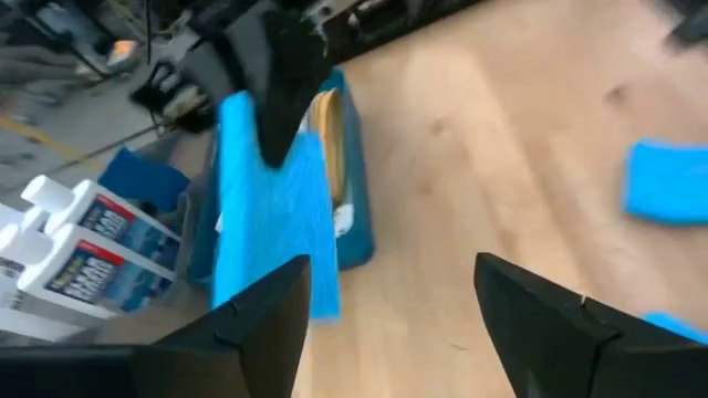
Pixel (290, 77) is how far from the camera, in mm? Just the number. 198
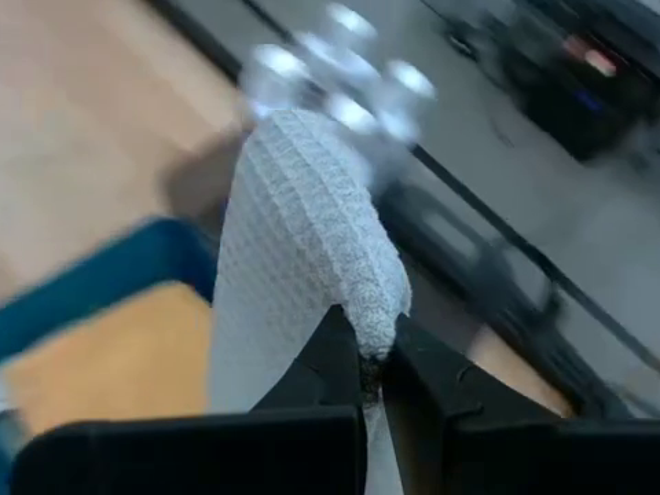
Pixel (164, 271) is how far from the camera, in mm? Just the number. 369
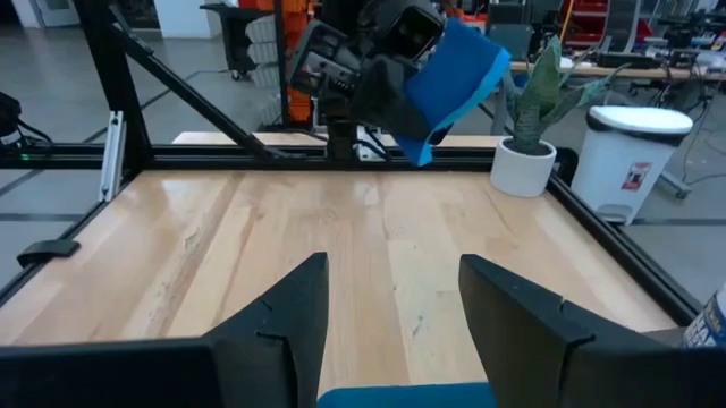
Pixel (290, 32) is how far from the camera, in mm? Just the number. 2533
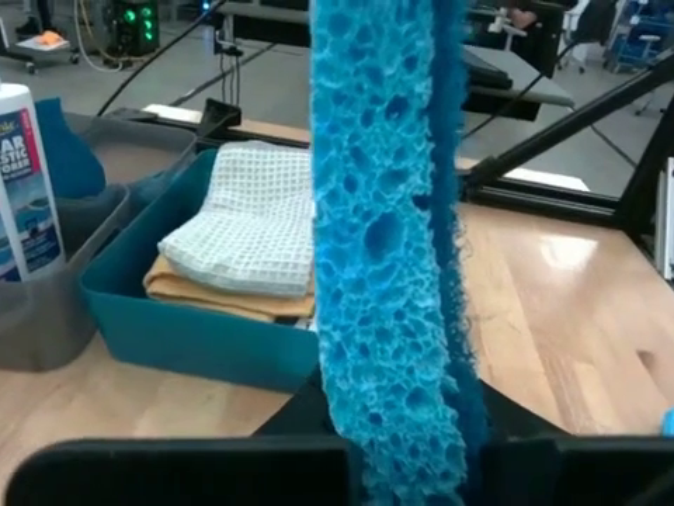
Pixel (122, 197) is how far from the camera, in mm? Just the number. 362
